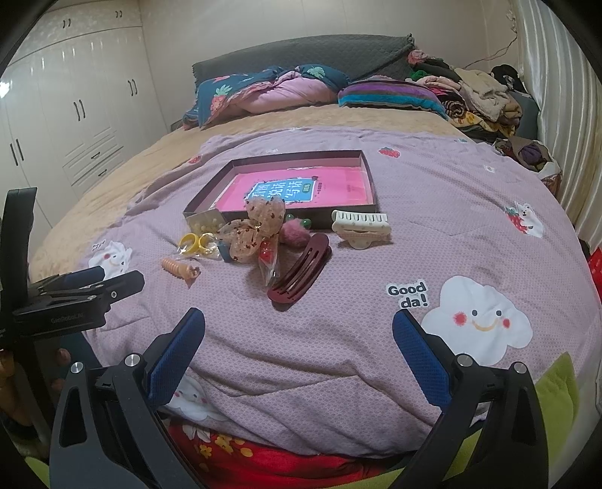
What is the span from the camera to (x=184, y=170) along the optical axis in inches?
22.87

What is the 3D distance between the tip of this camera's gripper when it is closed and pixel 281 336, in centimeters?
10.1

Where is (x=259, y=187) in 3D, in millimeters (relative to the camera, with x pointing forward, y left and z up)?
(453, 81, 120)

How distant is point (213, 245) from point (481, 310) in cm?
36.7

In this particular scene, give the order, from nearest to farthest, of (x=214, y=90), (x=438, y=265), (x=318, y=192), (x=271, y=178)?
1. (x=438, y=265)
2. (x=318, y=192)
3. (x=271, y=178)
4. (x=214, y=90)

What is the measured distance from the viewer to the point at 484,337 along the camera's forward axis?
168 mm

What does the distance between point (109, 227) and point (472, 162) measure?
0.947m

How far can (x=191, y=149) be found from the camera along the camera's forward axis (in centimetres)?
89.6

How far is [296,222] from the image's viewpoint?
0.975 ft

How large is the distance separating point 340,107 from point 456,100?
924 mm

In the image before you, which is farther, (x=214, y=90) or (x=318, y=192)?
(x=214, y=90)

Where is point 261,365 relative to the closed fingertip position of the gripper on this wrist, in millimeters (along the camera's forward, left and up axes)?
(72, 37, -78)

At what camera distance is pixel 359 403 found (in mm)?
172

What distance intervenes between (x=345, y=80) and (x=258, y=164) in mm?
1143

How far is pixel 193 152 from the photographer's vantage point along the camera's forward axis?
0.824 metres

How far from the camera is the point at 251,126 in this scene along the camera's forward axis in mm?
984

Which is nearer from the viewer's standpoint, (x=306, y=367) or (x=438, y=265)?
(x=306, y=367)

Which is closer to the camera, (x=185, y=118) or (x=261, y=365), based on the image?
(x=261, y=365)

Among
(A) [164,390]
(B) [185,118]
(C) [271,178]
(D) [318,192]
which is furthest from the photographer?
(B) [185,118]

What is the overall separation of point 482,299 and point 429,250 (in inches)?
3.85

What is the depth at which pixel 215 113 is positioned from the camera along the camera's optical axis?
121.7cm

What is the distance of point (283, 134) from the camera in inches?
28.01

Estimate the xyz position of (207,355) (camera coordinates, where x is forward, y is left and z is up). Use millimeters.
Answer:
(208, 95, -113)

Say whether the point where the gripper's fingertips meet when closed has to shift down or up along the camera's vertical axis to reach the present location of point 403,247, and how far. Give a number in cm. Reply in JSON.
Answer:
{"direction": "up", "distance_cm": 3.6}

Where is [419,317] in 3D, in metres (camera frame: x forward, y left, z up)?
(0.206, -0.124, -0.072)

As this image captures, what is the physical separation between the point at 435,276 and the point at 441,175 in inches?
11.31

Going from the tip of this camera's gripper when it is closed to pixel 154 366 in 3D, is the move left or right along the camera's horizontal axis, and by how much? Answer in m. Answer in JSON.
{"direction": "left", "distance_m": 0.054}
